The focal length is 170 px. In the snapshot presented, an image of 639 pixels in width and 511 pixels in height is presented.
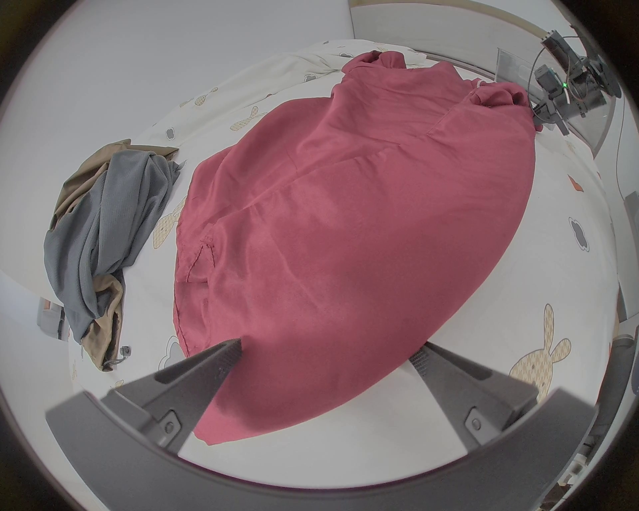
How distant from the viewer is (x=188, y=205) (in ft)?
0.533

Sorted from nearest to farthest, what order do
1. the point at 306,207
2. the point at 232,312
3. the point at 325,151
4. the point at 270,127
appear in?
the point at 232,312
the point at 306,207
the point at 325,151
the point at 270,127

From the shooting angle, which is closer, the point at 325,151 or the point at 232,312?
the point at 232,312

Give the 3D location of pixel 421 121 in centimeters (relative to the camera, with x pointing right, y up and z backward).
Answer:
(13.3, 17.5, -16.8)

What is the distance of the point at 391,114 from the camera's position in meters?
0.184

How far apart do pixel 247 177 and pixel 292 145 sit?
2.41 inches

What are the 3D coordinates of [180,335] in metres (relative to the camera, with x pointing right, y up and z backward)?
(-0.115, -0.066, -0.111)

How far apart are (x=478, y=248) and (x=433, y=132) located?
0.158 metres

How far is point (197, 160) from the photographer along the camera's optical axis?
25.7 cm

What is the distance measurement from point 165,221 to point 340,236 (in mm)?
250

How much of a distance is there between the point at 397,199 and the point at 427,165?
6.0 centimetres

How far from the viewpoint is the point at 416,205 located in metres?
0.112

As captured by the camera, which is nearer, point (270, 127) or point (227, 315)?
point (227, 315)

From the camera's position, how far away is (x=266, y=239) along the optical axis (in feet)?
0.395

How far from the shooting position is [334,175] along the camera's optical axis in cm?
13.1

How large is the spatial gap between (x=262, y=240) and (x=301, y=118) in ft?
0.604

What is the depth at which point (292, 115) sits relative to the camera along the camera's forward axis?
18.6cm

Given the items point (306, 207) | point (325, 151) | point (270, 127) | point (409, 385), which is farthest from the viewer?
point (270, 127)

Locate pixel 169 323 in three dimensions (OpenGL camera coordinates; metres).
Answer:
(-0.136, -0.062, -0.119)

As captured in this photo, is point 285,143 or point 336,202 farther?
point 285,143

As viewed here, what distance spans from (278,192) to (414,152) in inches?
5.44

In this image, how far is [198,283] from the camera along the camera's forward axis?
12.2 centimetres

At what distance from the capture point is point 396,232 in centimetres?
10.6
